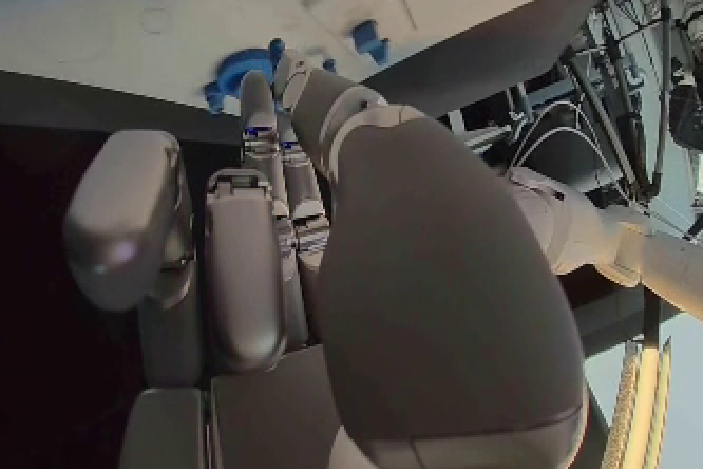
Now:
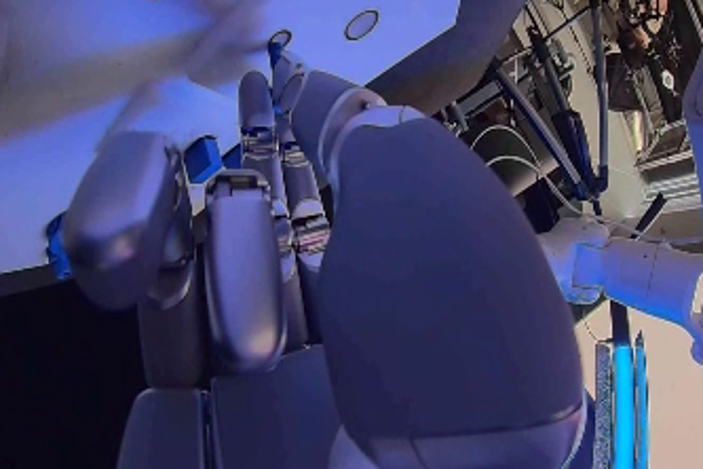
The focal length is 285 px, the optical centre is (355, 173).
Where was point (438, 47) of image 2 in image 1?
[529, 13]
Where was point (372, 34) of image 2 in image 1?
out of view
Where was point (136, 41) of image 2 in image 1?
out of view
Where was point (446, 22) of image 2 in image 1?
out of view
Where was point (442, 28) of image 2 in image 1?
out of view
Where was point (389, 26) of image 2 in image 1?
out of view
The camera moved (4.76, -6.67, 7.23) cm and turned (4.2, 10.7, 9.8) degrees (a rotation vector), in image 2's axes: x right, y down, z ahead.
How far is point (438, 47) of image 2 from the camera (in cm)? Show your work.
Match in image 1: (529, 13)
Lens distortion: too large to triangulate
Depth ≈ 28.1 cm
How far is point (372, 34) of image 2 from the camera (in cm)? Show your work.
Match in image 1: out of view, so can't triangulate
Depth ≈ 17.8 cm
